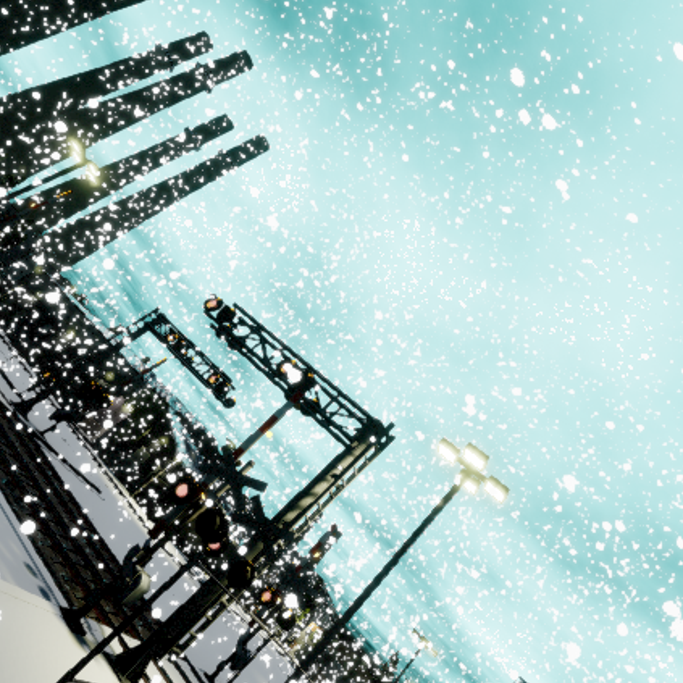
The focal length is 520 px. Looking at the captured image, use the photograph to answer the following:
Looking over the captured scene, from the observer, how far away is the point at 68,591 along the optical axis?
1494 cm

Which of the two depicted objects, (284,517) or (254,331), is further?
(254,331)

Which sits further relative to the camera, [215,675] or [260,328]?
[215,675]

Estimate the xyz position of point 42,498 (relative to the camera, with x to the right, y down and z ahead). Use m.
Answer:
(-10.48, 5.48, 19.57)

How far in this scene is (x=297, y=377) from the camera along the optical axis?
6.58 meters

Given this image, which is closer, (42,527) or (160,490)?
(42,527)

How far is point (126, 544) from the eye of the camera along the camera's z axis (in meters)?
30.6

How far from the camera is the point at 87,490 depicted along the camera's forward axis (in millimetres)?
33016

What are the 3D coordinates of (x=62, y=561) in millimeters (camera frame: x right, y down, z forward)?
(-7953, 6266, 15950)

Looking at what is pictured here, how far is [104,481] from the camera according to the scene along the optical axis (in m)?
44.5

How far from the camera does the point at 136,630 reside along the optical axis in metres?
16.7

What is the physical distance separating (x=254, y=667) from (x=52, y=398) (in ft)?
112

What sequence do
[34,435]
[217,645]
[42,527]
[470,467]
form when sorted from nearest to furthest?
[470,467], [42,527], [34,435], [217,645]

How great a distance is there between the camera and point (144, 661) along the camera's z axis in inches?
516

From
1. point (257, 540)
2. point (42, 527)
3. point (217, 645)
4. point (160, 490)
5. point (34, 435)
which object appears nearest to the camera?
point (257, 540)

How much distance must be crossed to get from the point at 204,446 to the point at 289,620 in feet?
152

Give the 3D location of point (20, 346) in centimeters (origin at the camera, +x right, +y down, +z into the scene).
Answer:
(-3719, 32, 6371)

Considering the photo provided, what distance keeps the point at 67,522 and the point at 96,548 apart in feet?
4.94

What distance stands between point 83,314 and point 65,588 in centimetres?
5722

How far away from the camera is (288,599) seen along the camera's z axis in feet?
17.2

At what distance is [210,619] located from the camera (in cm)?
1381

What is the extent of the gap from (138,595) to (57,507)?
35.0 ft

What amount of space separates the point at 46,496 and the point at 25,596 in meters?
9.39
